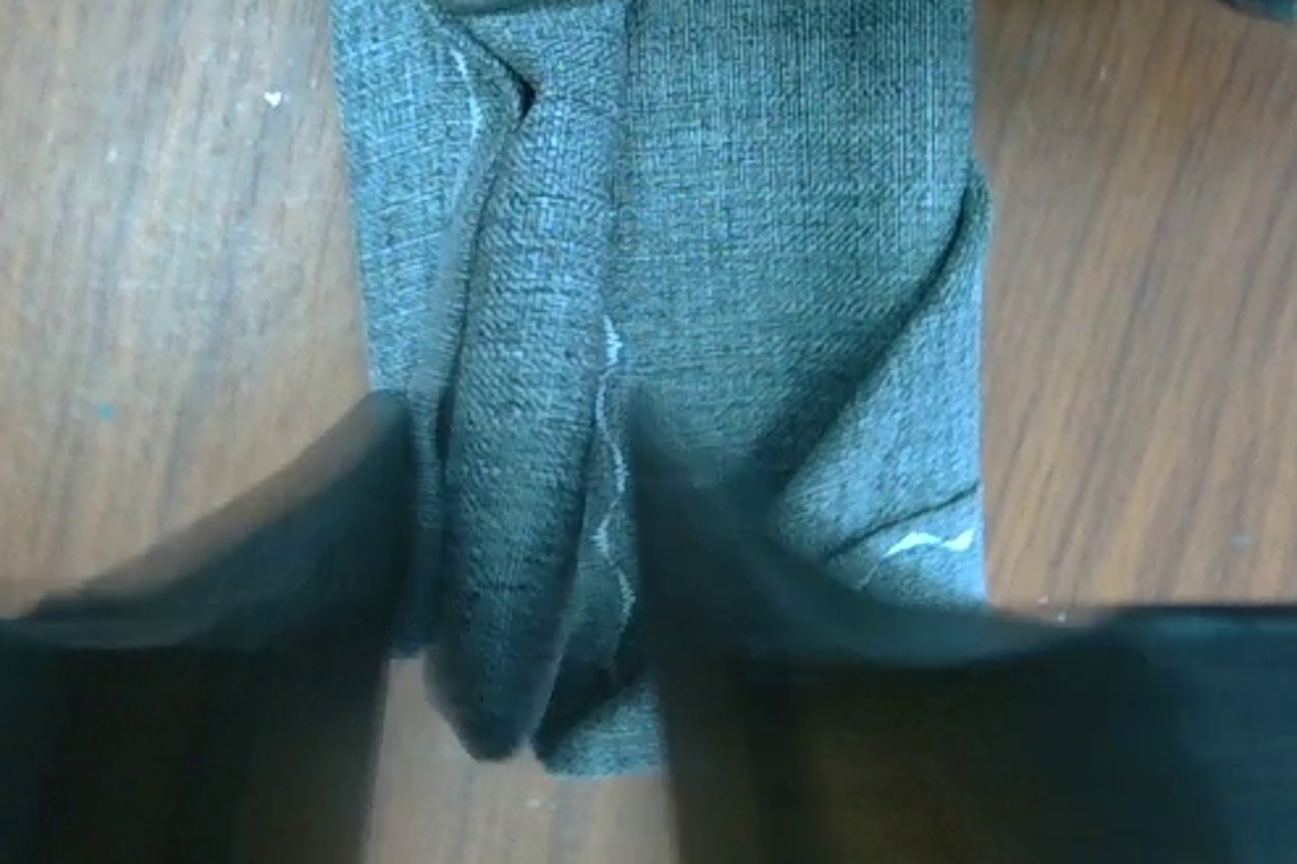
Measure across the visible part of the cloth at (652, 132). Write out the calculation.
Real size ~ 10.2 cm
Edge pixels: (355, 213), (969, 47)
Size in the image = sqrt((969 - 355)**2 + (213 - 47)**2) = 636 px
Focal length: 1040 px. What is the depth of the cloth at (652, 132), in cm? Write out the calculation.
Depth = focal length * real size / size in the image = 1040 * 10.2 / 636 = 16.7 cm
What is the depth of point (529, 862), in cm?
20.7
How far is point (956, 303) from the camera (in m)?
0.163
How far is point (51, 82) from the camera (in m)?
0.176
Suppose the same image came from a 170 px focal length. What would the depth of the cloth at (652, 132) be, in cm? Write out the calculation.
Depth = focal length * real size / size in the image = 170 * 10.2 / 636 = 2.7 cm
